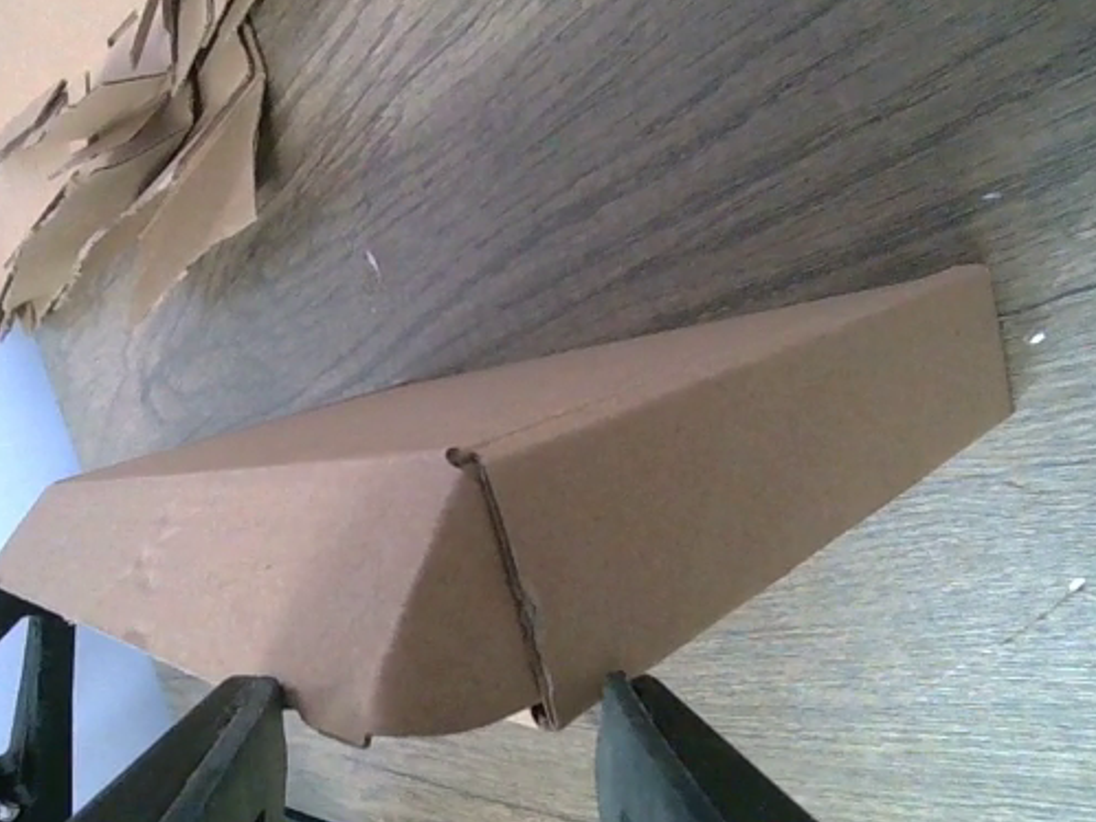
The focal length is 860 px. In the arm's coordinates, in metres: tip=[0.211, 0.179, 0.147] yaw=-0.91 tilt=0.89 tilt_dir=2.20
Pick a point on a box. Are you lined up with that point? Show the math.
Box: at (440, 557)
Going straight down, the gripper lands at: (966, 413)
Offset right in the picture ≈ -0.001 m
Offset up in the picture ≈ 0.022 m, after correcting for the viewing angle (in raw pixels, the point is below the landing spot)
Picture right, in the arm's axes = (cos(yaw), sin(yaw)) = (cos(-0.91), sin(-0.91)) = (0.614, -0.790)
Picture up, in the arm's axes = (-sin(yaw), cos(yaw)) = (0.790, 0.614)
Move = offset right · picture right + offset up · picture up = -0.001 · (0.614, -0.790) + 0.022 · (0.790, 0.614) = (0.017, 0.014) m
Goal = tip + move = (0.211, 0.179) + (0.017, 0.014) = (0.228, 0.193) m
Distance to move = √(0.017² + 0.014²) = 0.022 m
Lined up (within 0.02 m)? 0.022 ≥ 0.02, so no
